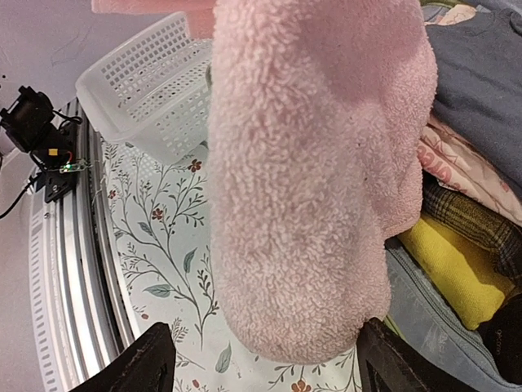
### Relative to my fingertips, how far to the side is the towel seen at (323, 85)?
0.5 in right

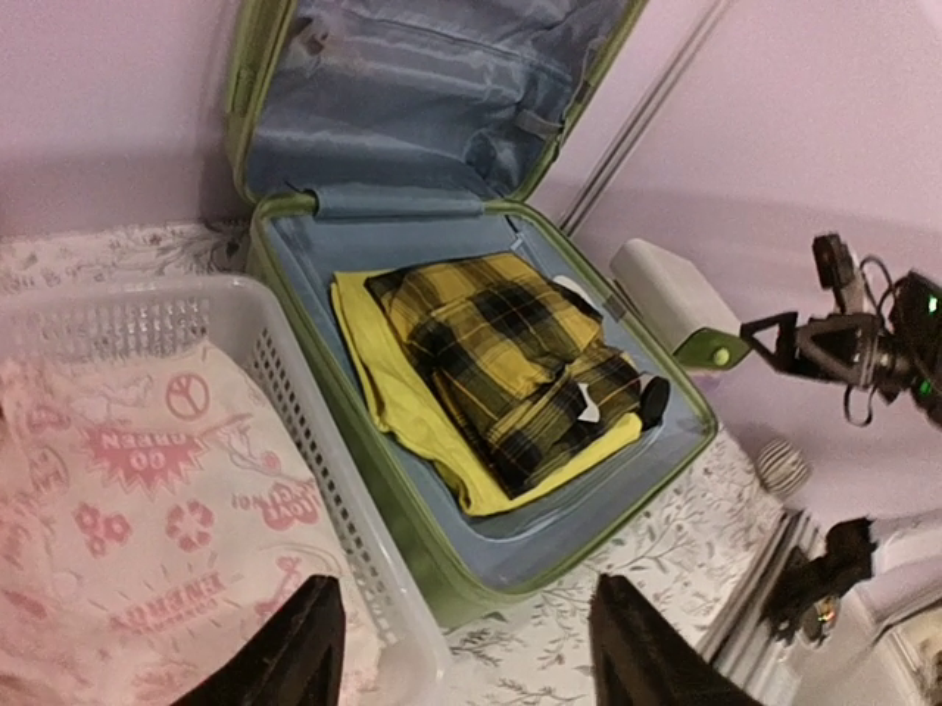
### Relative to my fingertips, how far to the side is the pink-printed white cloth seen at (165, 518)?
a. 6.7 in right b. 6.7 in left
b

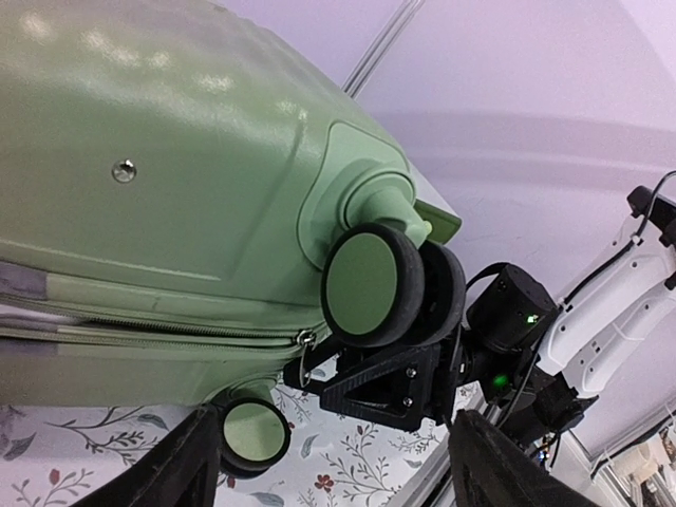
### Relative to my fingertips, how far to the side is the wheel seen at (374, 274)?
0.6 in right

